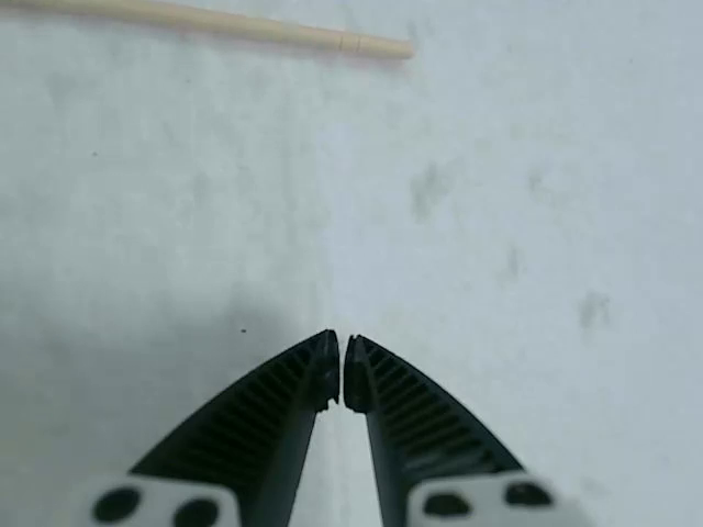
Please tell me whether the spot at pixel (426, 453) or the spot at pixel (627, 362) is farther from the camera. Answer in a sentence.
The spot at pixel (627, 362) is further away.
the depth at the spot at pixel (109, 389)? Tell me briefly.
Depth: 12.8 cm.
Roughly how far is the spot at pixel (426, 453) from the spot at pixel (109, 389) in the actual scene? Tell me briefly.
Around 8.6 cm, point to point.
